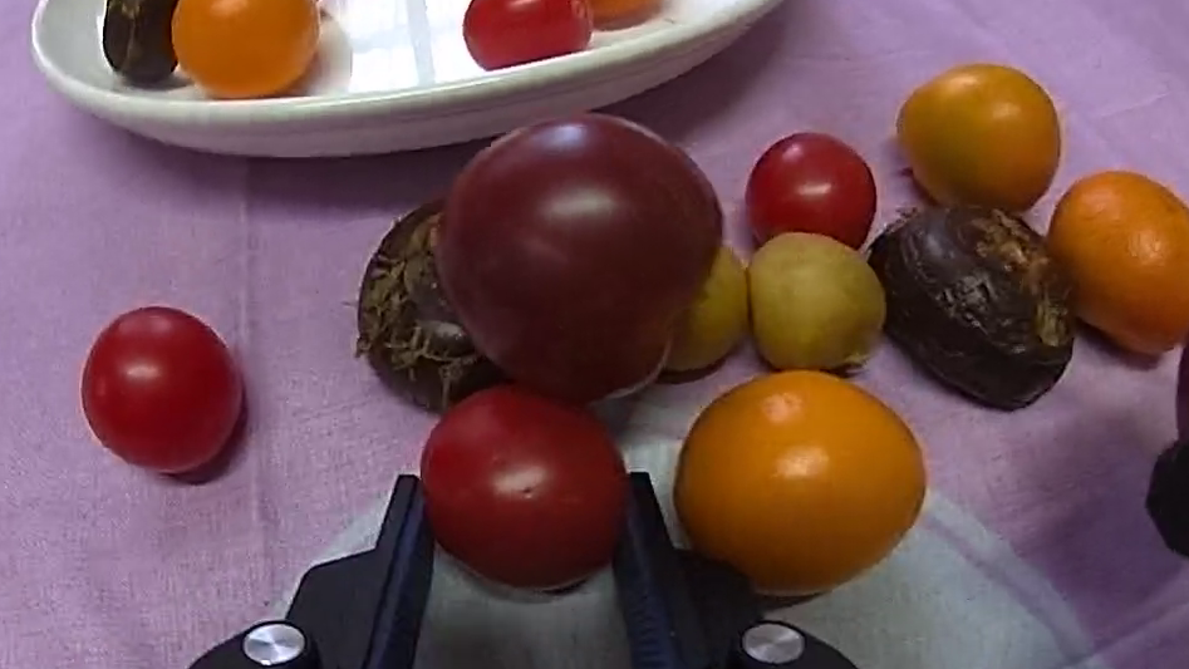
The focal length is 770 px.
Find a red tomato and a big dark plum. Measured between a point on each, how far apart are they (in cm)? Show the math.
Red tomato: pixel (522, 486), depth ≈ 10.5 cm
Big dark plum: pixel (579, 254), depth ≈ 9.8 cm
Offset in the image plane ≈ 3.2 cm
Depth offset = 10.5 - 9.8 = 0.7 cm
Total distance = sqrt(offset in the image plane^2 + depth offset^2) = sqrt(3.2^2 + 0.7^2) = 3.3 cm
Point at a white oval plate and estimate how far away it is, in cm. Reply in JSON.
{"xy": [664, 65], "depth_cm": 16.0}
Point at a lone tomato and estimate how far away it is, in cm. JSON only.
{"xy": [162, 389], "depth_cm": 12.4}
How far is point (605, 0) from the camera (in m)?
0.196
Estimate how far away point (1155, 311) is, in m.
0.119
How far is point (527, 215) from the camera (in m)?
0.100
